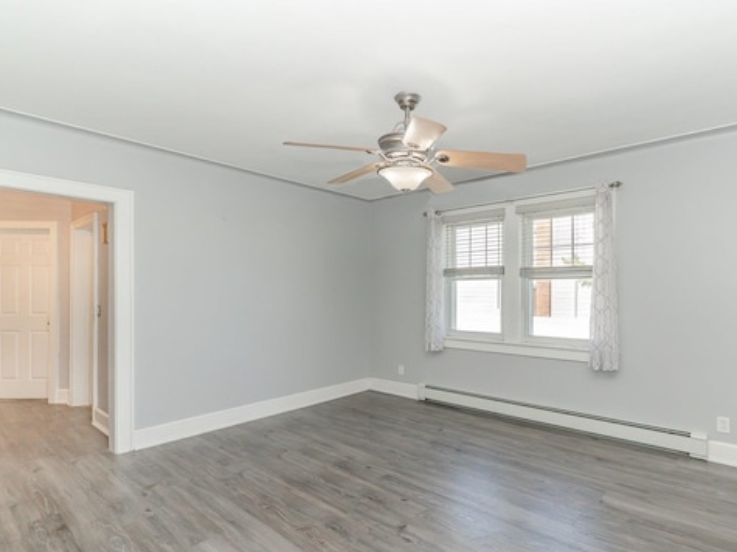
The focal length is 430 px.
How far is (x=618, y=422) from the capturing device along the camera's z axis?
3.50 m

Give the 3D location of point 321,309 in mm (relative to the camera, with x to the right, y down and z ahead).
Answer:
(-535, 411, 5224)

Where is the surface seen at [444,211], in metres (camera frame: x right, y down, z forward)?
(0.90, -0.74, 4.95)

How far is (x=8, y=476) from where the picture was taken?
10.8 ft

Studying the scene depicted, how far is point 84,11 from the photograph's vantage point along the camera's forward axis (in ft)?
6.75

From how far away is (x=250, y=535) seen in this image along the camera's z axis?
2398 millimetres

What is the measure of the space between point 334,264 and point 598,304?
9.99 ft

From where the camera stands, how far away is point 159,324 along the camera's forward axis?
3973 mm

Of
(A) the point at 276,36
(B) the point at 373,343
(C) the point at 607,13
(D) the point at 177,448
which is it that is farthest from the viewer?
(B) the point at 373,343

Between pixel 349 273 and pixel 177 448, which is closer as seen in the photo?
pixel 177 448

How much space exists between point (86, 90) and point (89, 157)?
95 cm

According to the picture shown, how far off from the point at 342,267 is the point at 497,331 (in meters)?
2.07

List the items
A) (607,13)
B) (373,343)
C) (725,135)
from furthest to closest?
(373,343)
(725,135)
(607,13)

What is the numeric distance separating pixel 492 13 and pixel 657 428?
3.36 meters

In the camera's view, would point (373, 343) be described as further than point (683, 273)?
Yes

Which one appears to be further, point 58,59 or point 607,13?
point 58,59

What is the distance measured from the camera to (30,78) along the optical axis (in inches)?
107

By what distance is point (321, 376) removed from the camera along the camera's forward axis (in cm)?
517

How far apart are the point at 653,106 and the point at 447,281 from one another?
2804mm

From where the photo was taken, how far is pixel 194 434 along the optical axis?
13.4ft

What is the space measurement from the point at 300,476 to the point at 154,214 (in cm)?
255

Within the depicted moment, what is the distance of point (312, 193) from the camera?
515cm

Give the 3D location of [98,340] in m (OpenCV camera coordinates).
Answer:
(-2.68, 0.66, 4.58)
